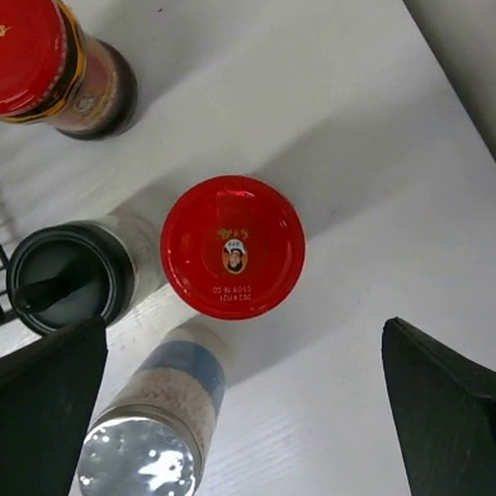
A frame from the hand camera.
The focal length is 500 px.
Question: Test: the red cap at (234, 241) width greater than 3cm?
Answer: yes

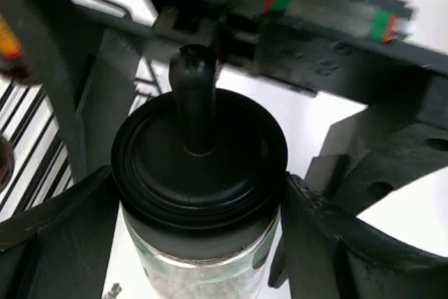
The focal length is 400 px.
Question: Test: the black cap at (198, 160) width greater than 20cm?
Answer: no

